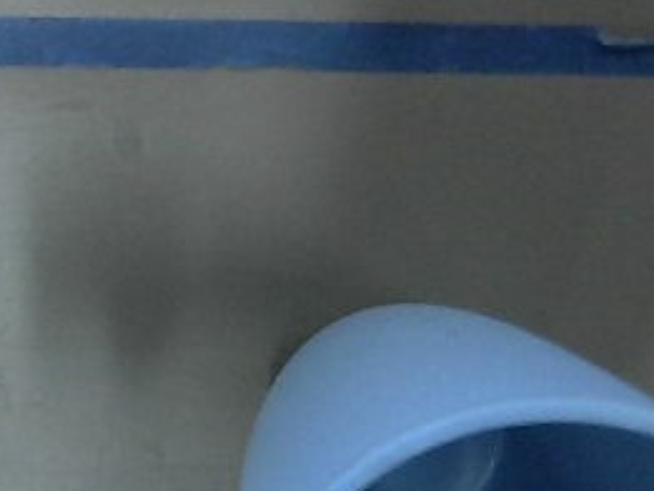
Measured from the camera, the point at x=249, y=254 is 240 mm away.
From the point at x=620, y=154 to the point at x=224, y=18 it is 85 mm.
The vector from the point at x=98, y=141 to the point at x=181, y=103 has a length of 18 mm.
